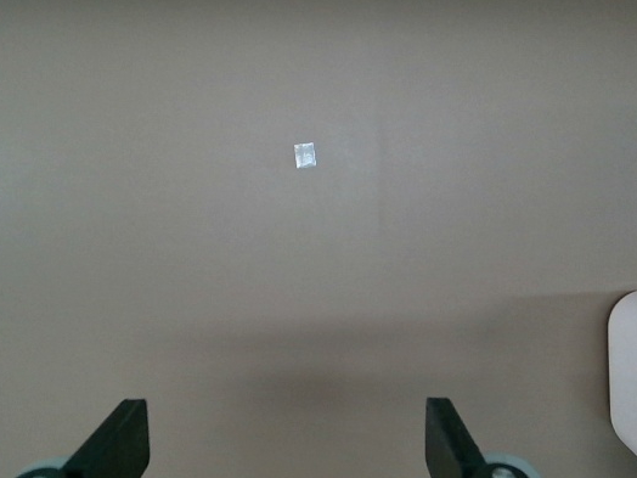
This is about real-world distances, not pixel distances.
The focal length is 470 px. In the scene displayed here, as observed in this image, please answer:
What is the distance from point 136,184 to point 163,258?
97 millimetres

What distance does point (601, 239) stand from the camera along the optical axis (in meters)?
0.565

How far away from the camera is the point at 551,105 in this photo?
0.556 meters

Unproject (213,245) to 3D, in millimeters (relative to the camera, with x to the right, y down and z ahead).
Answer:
(-129, 7, 580)

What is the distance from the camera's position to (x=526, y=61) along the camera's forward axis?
55.3 centimetres

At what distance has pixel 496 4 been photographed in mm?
550

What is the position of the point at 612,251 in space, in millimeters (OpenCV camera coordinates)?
(354, 15, 564)

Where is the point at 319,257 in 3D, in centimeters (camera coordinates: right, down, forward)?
(0.1, 2.2, 57.7)

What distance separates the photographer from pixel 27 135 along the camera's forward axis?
0.580m

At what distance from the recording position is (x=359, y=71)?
1.842 ft

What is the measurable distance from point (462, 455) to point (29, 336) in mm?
634

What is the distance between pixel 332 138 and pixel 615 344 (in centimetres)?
40.8

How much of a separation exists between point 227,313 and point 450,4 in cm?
45.9

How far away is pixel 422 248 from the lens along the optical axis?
0.572 metres

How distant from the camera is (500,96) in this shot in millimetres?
558

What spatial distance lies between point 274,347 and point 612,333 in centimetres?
40.2

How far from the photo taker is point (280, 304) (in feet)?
1.912

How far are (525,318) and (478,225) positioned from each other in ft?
0.419
